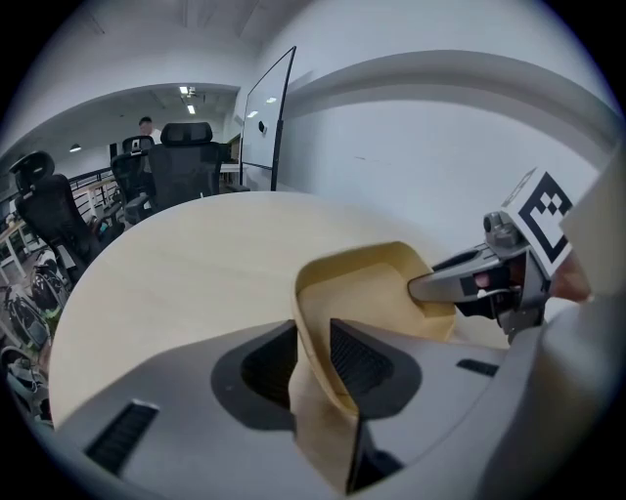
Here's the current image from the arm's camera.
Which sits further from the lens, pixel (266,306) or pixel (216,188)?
pixel (216,188)
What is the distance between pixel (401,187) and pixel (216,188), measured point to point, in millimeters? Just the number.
1151
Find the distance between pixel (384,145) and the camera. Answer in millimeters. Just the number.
607
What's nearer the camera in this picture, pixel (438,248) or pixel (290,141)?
pixel (438,248)
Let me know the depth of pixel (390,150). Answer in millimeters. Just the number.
590
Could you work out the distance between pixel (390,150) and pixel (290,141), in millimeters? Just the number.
1066
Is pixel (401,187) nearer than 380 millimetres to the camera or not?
no
